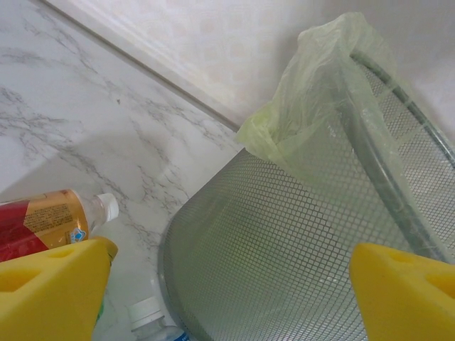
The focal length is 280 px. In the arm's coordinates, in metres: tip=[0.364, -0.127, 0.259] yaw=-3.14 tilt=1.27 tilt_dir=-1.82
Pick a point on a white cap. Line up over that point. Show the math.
White cap: pixel (146, 312)
Going straight down, the gripper lands at: (61, 333)
Gap right in the image ~ 0.059 m
Gap up in the image ~ 0.019 m
Image right, in the arm's axes = (cos(yaw), sin(yaw)) = (cos(-3.14), sin(-3.14)) = (-1.000, -0.002)
Image up, in the arm's axes = (-sin(yaw), cos(yaw)) = (0.002, -1.000)
Move = gap right * image right + gap up * image up = 0.059 * (-1.000, -0.002) + 0.019 * (0.002, -1.000) = (-0.059, -0.019) m
New position = tip + move = (0.364, -0.127) + (-0.059, -0.019) = (0.305, -0.146) m
Length of the move = sqrt((-0.059)**2 + (-0.019)**2) = 0.062 m
Lined up before moving (within 0.02 m)? 0.062 >= 0.02, so no
